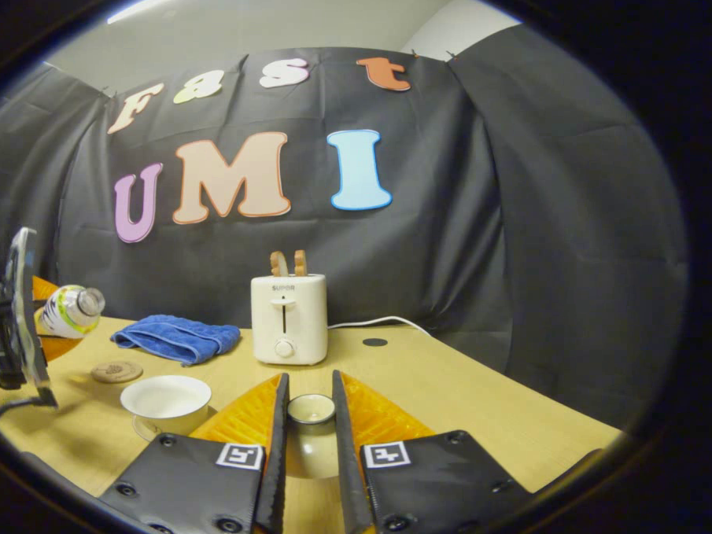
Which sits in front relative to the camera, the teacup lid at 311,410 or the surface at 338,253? the teacup lid at 311,410
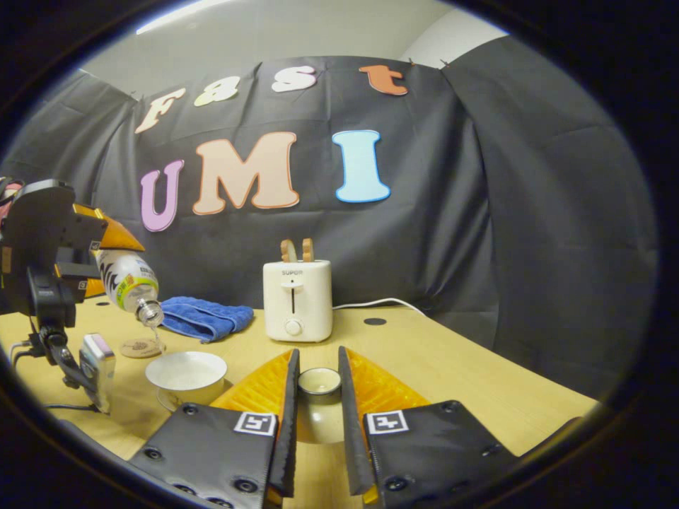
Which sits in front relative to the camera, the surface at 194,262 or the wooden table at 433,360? the wooden table at 433,360
